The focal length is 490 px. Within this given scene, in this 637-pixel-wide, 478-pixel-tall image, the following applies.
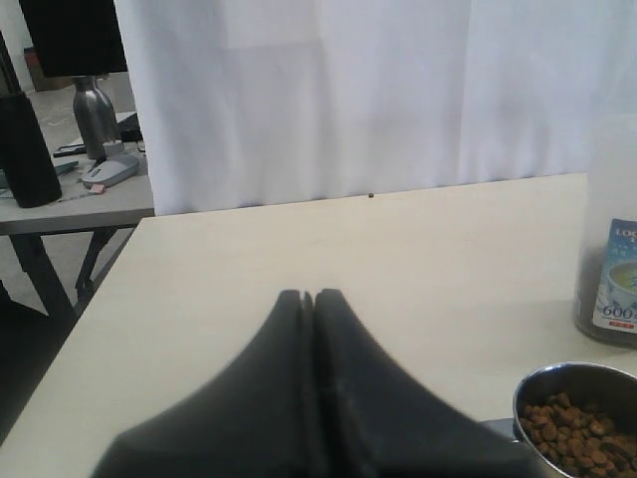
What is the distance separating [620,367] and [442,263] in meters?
0.188

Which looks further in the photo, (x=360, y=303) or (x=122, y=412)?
(x=360, y=303)

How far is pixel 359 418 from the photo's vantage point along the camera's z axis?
0.065m

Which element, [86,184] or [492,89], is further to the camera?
[86,184]

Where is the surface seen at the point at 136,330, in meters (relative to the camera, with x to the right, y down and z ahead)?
(-0.171, 0.108, 0.470)

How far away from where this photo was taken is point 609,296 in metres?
0.374

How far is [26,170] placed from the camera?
2.641 ft

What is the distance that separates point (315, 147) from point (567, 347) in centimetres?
38.3

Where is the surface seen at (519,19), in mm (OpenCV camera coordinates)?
(245, -238, 599)

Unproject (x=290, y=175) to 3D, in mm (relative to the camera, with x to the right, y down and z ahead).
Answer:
(-36, -56, 673)

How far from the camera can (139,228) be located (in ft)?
2.192

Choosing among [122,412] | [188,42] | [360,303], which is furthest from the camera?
[188,42]

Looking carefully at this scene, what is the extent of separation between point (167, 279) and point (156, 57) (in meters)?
0.266

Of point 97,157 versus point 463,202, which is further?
point 97,157

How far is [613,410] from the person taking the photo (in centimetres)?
27.7

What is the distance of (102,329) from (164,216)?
0.242 m

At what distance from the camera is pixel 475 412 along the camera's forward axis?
0.348 metres

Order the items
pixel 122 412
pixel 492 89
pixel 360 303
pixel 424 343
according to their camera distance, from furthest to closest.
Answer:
pixel 492 89, pixel 360 303, pixel 424 343, pixel 122 412

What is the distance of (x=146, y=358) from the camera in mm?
431

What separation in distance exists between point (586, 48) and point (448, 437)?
0.690 metres

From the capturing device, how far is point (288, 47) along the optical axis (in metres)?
0.592

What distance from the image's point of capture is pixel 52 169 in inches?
33.20

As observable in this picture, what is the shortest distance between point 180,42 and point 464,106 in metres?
0.363
